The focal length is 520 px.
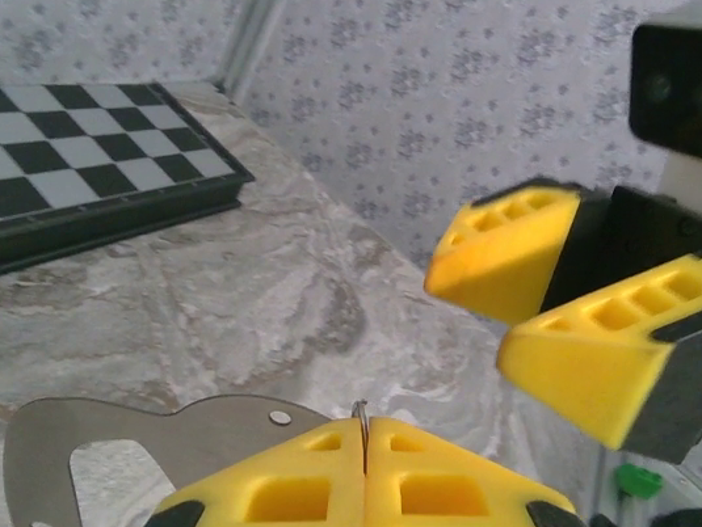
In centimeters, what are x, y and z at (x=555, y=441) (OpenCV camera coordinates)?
(23.3, 20.2, 58.3)

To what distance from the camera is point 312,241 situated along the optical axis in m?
0.62

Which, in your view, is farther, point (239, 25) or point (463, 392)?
point (239, 25)

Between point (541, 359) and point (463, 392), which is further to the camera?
point (463, 392)

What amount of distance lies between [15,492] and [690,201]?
1.219 feet

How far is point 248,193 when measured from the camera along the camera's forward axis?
0.62 metres

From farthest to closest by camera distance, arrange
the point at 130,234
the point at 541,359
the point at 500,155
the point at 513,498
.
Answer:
the point at 500,155 → the point at 130,234 → the point at 541,359 → the point at 513,498

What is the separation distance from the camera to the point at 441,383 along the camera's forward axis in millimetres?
552

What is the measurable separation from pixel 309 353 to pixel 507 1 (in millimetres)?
478

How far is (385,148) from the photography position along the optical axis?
2.467 ft

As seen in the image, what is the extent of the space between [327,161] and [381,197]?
105 mm

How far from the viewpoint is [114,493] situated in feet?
1.06

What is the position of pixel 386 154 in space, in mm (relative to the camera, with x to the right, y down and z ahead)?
(52, -161, 753)

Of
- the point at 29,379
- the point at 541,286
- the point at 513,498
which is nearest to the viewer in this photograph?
the point at 513,498

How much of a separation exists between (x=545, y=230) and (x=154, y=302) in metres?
0.35

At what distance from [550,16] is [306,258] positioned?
404mm

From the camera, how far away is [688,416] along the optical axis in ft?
0.46

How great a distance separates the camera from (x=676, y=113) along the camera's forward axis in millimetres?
162

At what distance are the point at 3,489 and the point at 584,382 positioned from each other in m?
0.32

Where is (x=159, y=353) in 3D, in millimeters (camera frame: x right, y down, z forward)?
(-151, 71, 407)

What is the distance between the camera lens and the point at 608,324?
0.14m

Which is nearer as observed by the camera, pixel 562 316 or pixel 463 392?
pixel 562 316

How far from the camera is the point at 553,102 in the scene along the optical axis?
62.4 cm
